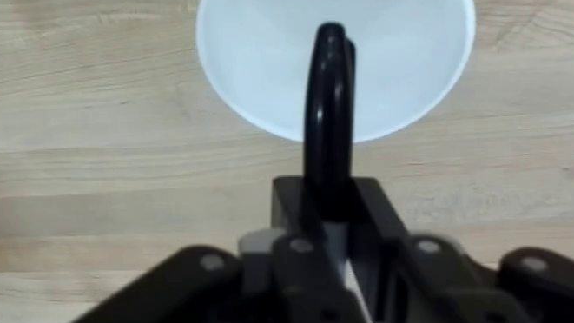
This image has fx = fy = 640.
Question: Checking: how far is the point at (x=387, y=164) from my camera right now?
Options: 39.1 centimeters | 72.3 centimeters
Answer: 39.1 centimeters

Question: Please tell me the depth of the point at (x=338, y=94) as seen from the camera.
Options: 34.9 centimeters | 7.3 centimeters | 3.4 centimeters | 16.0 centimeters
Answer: 16.0 centimeters

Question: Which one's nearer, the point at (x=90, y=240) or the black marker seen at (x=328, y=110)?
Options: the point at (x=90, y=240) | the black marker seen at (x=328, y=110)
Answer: the black marker seen at (x=328, y=110)

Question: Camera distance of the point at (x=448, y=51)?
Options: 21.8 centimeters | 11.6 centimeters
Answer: 21.8 centimeters

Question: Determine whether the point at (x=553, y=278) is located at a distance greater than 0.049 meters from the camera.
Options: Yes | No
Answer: Yes

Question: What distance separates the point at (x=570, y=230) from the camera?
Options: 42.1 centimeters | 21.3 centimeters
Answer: 42.1 centimeters

